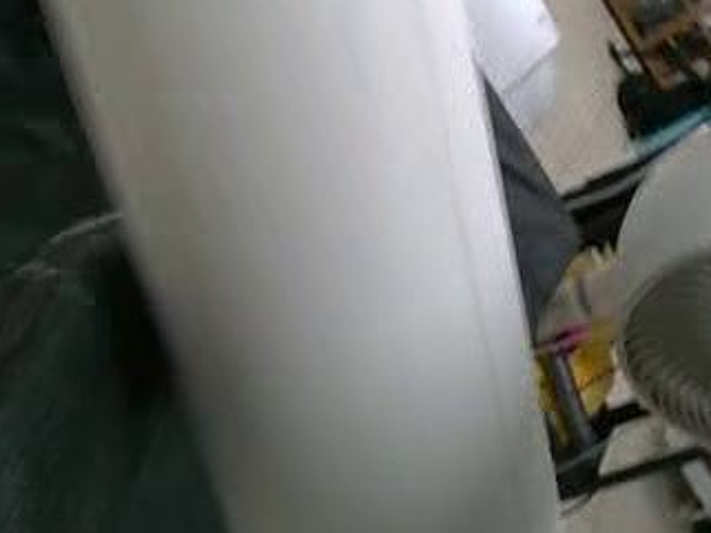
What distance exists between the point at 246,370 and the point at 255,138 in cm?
2.1

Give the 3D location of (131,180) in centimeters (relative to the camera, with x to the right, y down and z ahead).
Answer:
(-1.8, -0.7, 7.3)

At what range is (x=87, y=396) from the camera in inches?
2.77

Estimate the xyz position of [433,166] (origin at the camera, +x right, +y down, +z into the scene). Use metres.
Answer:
(0.006, -0.008, 0.073)

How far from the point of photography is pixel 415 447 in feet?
0.258

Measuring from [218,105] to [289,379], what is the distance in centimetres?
2.4

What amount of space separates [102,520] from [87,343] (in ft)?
0.048

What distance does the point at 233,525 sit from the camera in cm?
9.2

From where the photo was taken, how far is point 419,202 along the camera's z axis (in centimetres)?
7.2

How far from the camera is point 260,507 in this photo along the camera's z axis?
0.085 metres

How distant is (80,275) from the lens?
2.90 inches

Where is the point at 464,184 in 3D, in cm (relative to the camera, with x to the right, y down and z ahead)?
(0.9, -0.7, 7.6)

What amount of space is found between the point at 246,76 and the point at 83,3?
1.4 centimetres

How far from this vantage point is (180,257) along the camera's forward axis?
2.91 inches

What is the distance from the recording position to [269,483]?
82 millimetres

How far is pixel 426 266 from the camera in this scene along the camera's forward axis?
74 mm

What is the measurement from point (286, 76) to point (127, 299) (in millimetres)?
26
